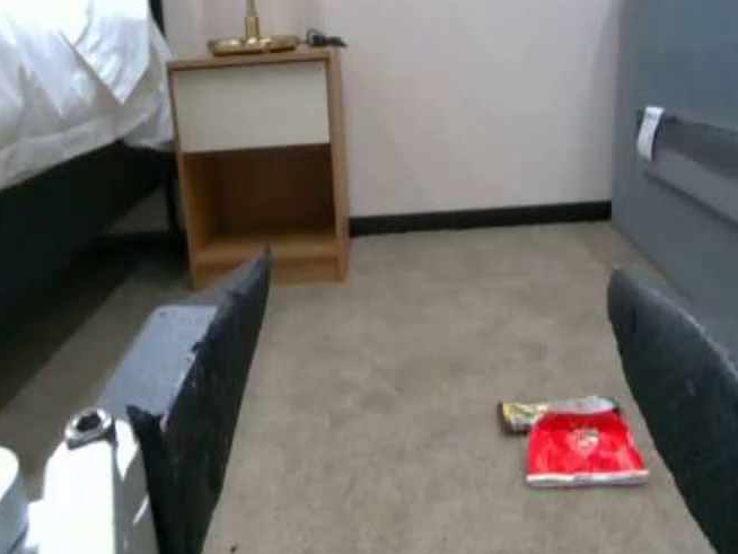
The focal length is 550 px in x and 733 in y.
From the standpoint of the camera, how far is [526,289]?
4.427 feet

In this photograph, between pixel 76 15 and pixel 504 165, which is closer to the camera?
pixel 76 15

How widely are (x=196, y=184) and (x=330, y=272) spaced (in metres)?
0.389

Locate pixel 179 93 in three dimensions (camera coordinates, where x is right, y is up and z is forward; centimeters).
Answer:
(-45.1, 33.1, 134.0)

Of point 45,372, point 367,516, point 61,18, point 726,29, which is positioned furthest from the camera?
point 726,29

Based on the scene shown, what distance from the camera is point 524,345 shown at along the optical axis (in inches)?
43.99

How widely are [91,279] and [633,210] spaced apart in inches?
59.60

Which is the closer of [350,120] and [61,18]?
[61,18]

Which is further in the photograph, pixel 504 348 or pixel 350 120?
pixel 350 120

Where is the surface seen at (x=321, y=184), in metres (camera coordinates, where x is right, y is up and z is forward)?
(-0.145, 0.212, 1.687)

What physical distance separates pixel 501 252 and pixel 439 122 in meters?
0.359

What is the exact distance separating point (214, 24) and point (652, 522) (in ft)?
4.843

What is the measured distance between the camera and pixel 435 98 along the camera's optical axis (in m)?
1.659

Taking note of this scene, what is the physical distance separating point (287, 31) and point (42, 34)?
31.52 inches

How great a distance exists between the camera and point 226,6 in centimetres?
162.3

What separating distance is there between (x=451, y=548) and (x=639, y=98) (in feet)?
3.920

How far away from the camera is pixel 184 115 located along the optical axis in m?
1.351

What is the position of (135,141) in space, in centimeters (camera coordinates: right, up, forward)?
(-54.6, 23.9, 131.7)

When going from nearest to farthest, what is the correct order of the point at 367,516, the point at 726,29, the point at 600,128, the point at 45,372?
the point at 367,516
the point at 45,372
the point at 726,29
the point at 600,128

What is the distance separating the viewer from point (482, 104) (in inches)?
65.20

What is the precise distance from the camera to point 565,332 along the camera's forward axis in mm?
1153

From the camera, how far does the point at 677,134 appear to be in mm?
1191

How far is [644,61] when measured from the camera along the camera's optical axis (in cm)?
147.1
